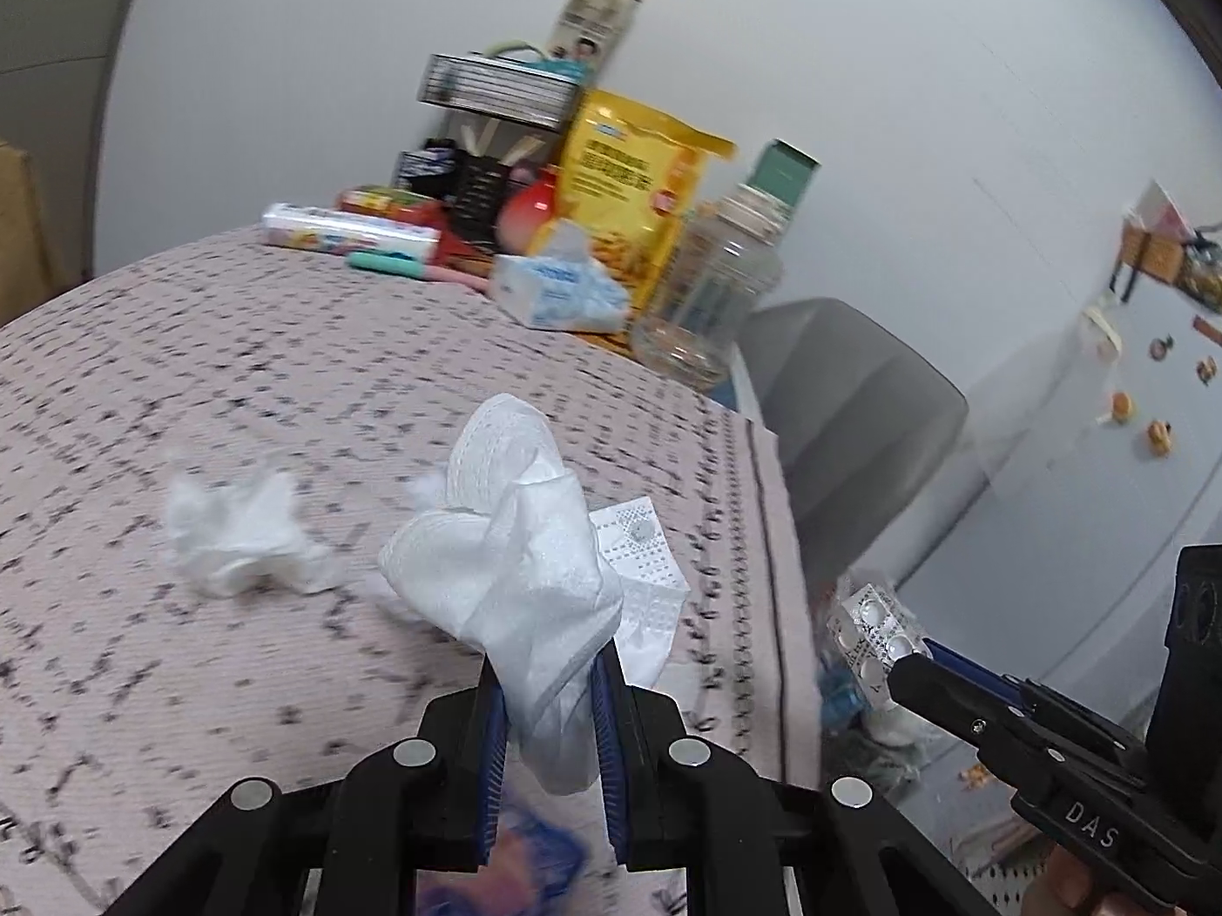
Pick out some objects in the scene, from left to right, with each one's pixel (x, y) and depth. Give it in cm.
- black wire basket: [502, 89]; 65.3 cm
- white tissue pack: [562, 286]; 50.0 cm
- yellow snack bag: [630, 170]; 58.3 cm
- clear plastic jar: [725, 258]; 47.5 cm
- gray plastic chair: [860, 421]; 72.6 cm

